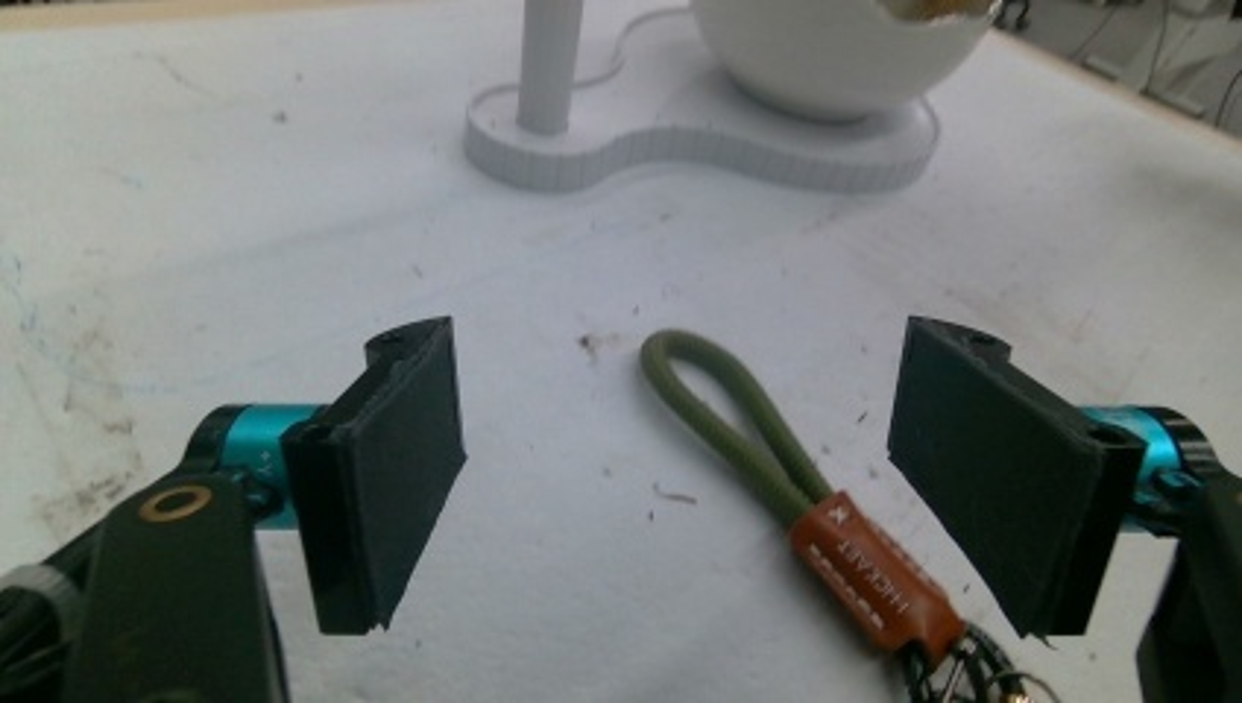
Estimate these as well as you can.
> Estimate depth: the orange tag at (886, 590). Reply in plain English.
From where the picture was taken, the orange tag at (886, 590) is about 13.8 cm away.
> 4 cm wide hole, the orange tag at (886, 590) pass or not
Yes
